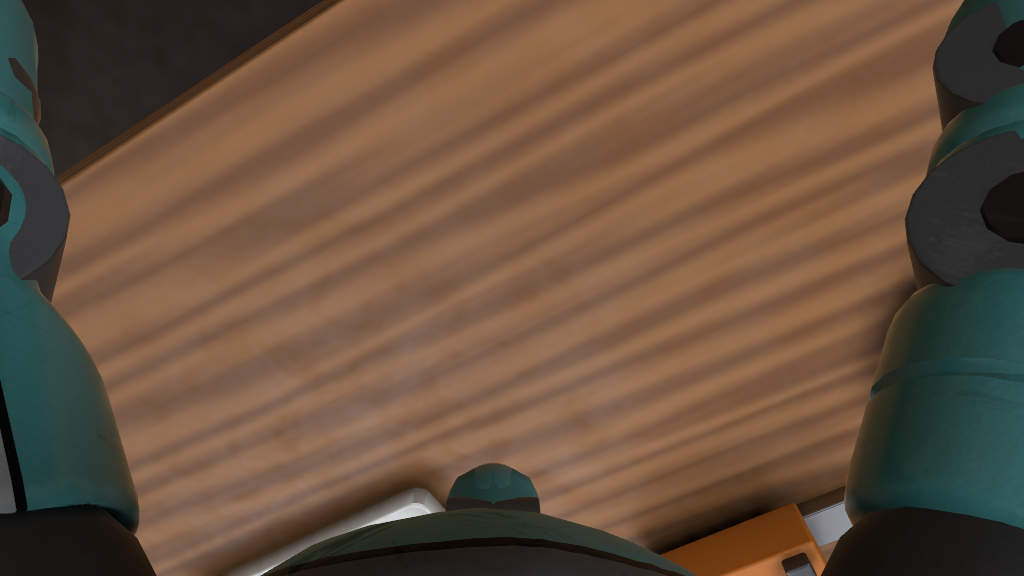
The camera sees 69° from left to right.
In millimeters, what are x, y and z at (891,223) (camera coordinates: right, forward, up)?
(200, 392, 34)

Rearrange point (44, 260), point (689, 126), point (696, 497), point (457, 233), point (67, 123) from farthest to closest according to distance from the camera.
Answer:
point (67, 123)
point (696, 497)
point (457, 233)
point (689, 126)
point (44, 260)

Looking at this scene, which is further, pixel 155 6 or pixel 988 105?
pixel 155 6

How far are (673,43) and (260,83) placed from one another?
191mm

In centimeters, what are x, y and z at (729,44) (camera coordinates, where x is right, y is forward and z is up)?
(10.0, 34.1, 11.2)

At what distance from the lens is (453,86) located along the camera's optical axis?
0.347m

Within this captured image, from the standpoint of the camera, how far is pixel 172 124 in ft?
1.155

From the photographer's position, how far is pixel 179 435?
1.480 ft

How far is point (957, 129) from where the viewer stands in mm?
83

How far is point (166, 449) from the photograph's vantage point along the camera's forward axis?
0.457 metres

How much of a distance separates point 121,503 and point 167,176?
33.9cm

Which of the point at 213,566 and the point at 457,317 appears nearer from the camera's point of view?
the point at 457,317

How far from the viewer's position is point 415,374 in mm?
433

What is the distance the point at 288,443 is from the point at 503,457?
0.437ft

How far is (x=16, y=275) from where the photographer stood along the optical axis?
6.7 cm

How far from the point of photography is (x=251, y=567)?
19.65 inches

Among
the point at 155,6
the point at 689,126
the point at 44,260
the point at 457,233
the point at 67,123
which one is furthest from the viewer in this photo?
the point at 67,123

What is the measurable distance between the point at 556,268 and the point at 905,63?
0.634 ft

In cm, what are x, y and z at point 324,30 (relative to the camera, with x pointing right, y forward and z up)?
(-8.4, 33.2, 11.5)

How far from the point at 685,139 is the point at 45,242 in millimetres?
328

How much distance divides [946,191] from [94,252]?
1.329 ft

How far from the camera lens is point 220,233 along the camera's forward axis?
0.382m
